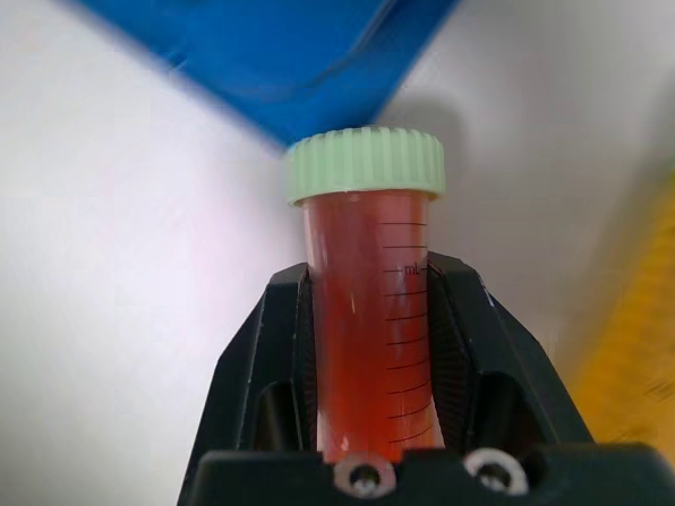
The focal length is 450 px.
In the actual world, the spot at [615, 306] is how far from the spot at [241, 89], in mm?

The straight-line distance between the spot at [615, 306] and the spot at [241, 89] is 109 mm.

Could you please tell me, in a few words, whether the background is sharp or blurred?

The background is blurred.

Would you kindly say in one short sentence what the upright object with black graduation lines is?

It is a plastic sample tube with a ribbed screw cap.

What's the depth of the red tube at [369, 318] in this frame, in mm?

Relative to the camera, the red tube at [369, 318] sits at a depth of 83 mm.

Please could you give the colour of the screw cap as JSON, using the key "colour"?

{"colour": "light green"}

